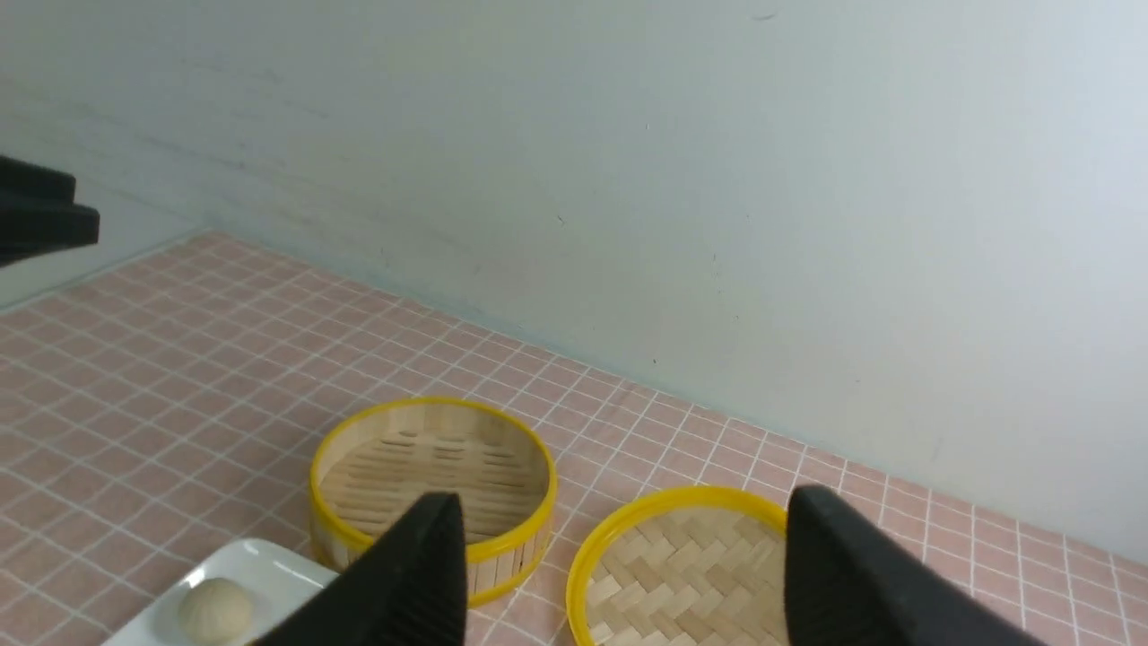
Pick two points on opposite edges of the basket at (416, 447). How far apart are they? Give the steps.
Actual span: about 22.7 cm
Edges: (313, 462), (551, 525)
Span in pixels = sqrt((551 - 313)^2 + (525 - 462)^2) = 246 px
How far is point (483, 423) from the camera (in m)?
0.85
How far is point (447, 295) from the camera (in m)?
1.13
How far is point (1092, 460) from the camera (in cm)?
84.4
